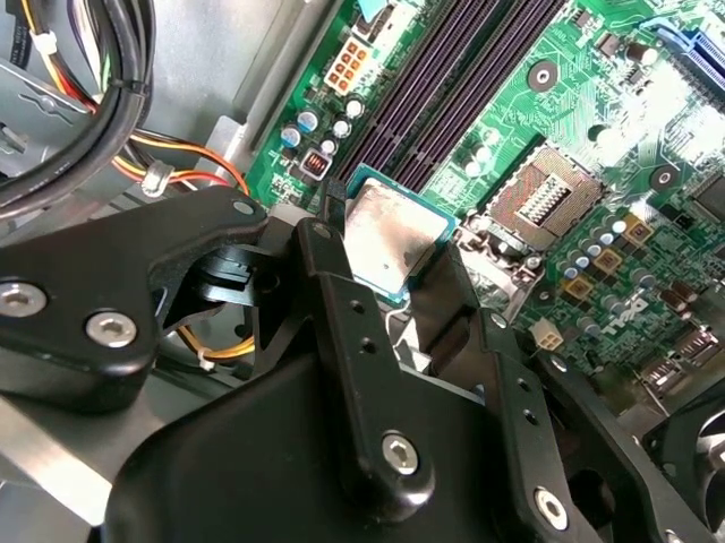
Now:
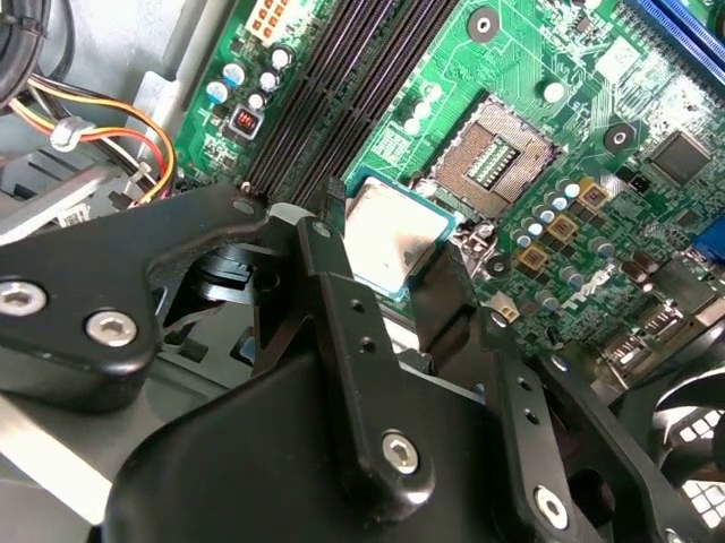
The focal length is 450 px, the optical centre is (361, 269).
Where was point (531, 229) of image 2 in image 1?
[578, 261]
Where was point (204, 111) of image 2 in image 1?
[274, 152]
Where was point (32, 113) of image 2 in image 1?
[122, 161]
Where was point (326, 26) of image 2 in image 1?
[397, 78]
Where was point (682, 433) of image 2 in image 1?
[722, 456]
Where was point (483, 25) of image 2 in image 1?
[542, 76]
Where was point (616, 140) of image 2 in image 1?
[661, 180]
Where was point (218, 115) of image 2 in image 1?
[286, 157]
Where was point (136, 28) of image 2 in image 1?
[209, 74]
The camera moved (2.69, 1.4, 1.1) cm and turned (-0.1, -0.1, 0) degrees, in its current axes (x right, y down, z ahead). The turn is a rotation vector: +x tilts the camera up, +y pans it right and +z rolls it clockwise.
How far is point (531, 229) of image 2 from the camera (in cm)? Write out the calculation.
In image 1: (578, 261)
Lens distortion: small
Without the rotation = (578, 261) rotated by (0.1, 0.1, 0) degrees = (579, 260)
Parallax in x = 579 - 531 = 48 px
Pixels from centre = 579 - 361 = 218 px
Depth = (focal length * move right - pixels from centre * move ahead) / parallax = (450 * 2.69 - 218 * 1.1) / 48 = (1210.5 - 239.8) / 48 = 970.7 / 48 = 20.2 cm
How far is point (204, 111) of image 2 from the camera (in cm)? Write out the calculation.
In image 1: (274, 152)
Lens distortion: small
Without the rotation = (274, 152) rotated by (0.1, 0.1, 0) degrees = (275, 151)
Parallax in x = 275 - 204 = 71 px
Pixels from centre = 275 - 361 = -86 px
Depth = (focal length * move right - pixels from centre * move ahead) / parallax = (450 * 2.69 - (-86) * 1.1) / 71 = (1210.5 - (-94.6)) / 71 = 1305.1 / 71 = 18.4 cm
